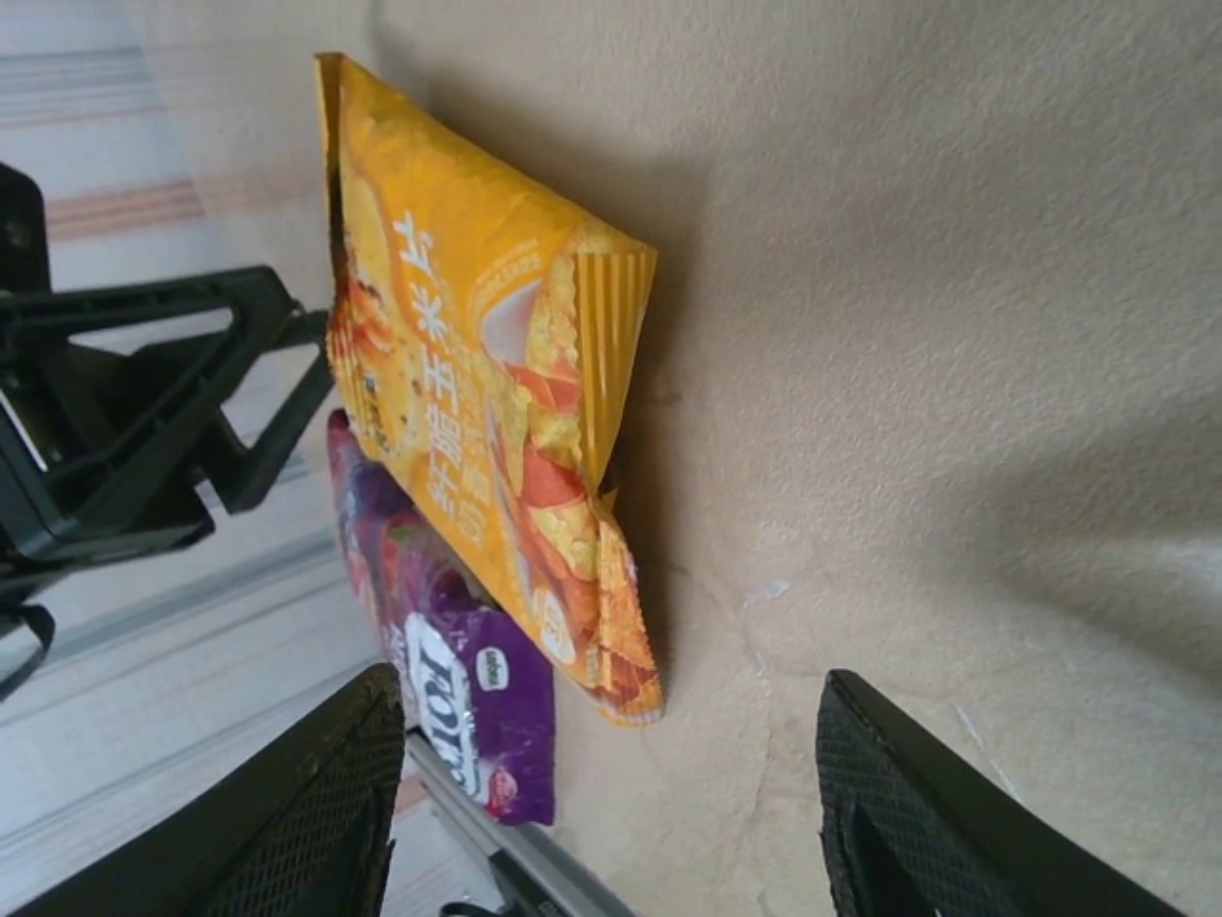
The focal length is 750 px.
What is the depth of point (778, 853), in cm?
17.3
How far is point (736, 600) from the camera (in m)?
0.15
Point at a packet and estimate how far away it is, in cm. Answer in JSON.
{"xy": [472, 677], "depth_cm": 26.0}
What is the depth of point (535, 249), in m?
0.13
